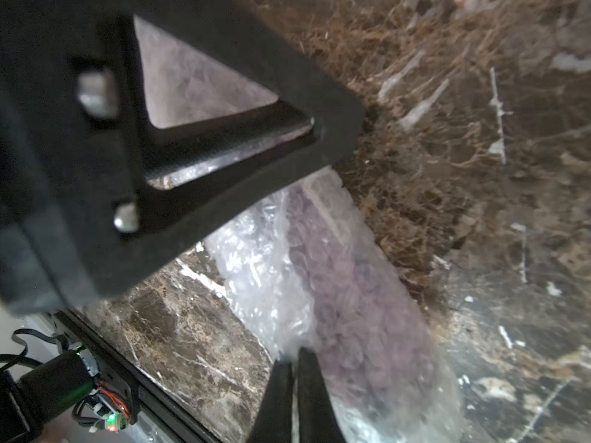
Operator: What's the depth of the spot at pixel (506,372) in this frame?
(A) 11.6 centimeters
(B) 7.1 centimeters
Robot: A
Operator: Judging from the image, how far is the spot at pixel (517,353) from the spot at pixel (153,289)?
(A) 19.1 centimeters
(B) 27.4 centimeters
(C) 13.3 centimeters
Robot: B
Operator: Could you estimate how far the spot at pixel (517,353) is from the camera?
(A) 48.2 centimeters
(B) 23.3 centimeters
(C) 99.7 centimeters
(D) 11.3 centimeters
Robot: D
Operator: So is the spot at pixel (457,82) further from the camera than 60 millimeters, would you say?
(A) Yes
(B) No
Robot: A
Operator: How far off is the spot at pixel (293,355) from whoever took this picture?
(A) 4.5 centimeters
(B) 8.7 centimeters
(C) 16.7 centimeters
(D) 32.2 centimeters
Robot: B
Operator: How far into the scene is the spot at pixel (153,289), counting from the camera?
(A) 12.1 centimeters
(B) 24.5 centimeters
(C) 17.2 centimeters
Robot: B
